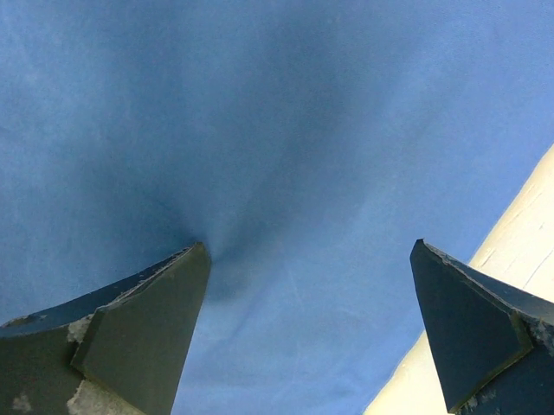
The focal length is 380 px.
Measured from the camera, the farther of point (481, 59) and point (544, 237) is point (544, 237).
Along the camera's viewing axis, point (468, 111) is 18.8 cm out.
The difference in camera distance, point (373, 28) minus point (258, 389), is -7.4 cm.
